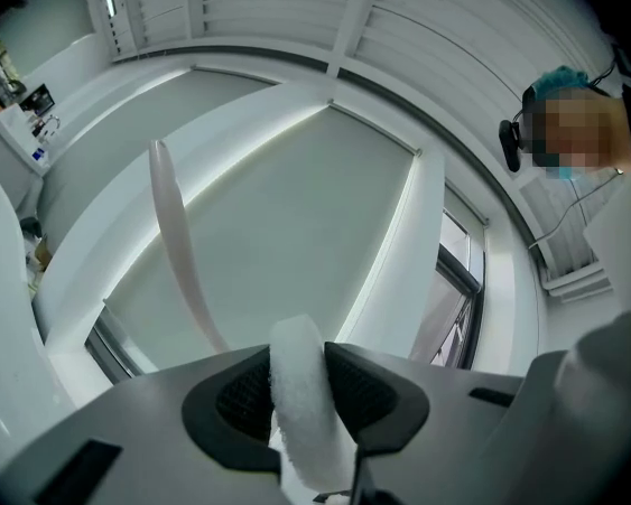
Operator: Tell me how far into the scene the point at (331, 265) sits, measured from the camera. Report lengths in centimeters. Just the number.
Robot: 62.4
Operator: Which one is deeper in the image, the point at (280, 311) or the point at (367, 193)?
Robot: point at (367, 193)
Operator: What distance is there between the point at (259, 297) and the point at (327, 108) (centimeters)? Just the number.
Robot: 140.3
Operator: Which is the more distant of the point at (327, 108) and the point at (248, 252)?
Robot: point at (327, 108)
